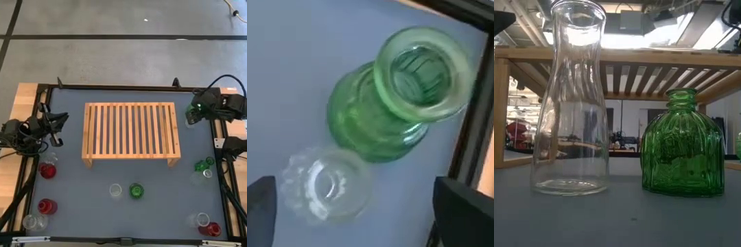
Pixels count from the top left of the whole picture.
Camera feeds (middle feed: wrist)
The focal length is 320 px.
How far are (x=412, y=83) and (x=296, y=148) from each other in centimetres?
13.1

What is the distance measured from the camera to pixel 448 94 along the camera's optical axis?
165 mm

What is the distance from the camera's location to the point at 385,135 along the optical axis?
8.00 inches

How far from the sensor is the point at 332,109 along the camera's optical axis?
0.779ft

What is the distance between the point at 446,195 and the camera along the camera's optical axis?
0.10m

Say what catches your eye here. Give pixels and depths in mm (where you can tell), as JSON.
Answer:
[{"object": "green vase", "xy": [400, 95], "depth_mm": 158}, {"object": "clear vase", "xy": [327, 185]}, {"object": "black frame rail", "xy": [483, 148], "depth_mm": 297}]

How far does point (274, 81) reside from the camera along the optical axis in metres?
0.27

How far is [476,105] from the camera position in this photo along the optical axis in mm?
310

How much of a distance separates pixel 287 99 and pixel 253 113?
0.03m

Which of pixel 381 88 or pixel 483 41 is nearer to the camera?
pixel 381 88

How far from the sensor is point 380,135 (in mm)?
205

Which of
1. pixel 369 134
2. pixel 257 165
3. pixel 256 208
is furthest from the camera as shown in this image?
pixel 257 165

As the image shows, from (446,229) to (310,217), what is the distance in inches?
7.11

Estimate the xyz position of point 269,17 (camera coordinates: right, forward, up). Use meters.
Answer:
(-0.090, 0.280, 0.095)

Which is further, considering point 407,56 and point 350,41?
point 350,41

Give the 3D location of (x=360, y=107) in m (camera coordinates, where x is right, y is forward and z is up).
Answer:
(-0.007, 0.202, 0.010)

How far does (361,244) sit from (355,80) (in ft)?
0.46

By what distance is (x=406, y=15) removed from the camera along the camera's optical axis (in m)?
0.32
